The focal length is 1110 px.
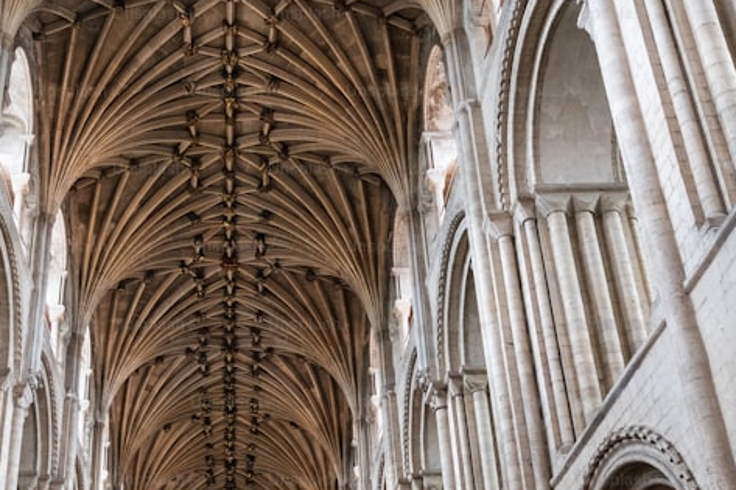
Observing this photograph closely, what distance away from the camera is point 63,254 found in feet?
79.7

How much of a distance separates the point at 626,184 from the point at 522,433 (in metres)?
3.32

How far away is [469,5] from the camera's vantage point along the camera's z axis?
17.4 metres

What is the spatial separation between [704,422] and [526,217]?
601 cm

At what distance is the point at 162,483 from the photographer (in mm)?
39460

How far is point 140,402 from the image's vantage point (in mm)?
33498

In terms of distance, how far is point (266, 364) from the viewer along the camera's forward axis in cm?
3399

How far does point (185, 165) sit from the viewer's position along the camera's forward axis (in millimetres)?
25327

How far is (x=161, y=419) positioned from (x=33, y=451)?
1440 cm

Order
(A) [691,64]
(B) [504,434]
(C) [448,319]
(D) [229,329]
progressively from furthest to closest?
(D) [229,329] > (C) [448,319] > (B) [504,434] > (A) [691,64]

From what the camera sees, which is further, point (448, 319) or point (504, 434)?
point (448, 319)

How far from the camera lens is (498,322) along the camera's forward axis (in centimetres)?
1451

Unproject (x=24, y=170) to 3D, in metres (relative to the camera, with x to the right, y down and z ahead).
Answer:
(-6.29, -1.39, 19.99)

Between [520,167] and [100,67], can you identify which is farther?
[100,67]

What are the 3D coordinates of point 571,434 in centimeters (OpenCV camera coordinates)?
(225, 212, 1255)

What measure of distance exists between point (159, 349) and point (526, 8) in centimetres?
1966

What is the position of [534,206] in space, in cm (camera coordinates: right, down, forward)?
(205, -46, 1433)

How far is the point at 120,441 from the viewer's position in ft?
108

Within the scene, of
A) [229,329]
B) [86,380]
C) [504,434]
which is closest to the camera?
[504,434]

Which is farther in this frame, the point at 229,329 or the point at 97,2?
the point at 229,329

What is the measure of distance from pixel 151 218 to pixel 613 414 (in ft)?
56.2

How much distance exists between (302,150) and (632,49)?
15.2m

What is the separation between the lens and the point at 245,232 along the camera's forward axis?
27971 mm
